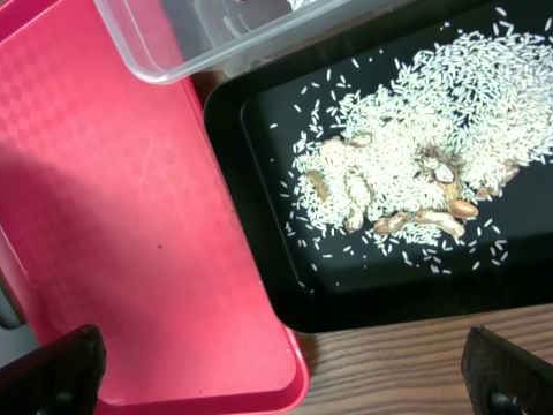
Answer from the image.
Along the viewing direction, how far away is the point at <141, 178> (mm)? Tell me briefly.
It's 325 millimetres away.
Along the viewing direction, how far away is the point at <201, 287> (mm)? Tell me briefly.
It's 341 millimetres away.
Along the viewing direction, how far away is the point at <313, 145> (mm)? Tell me briefly.
It's 270 millimetres away.
Along the viewing direction, how far away is the point at <248, 150> (mm)? Tell me briefly.
It's 284 millimetres away.
Along the viewing direction, how far away is the point at <89, 134> (mm)? Tell me briefly.
It's 328 millimetres away.
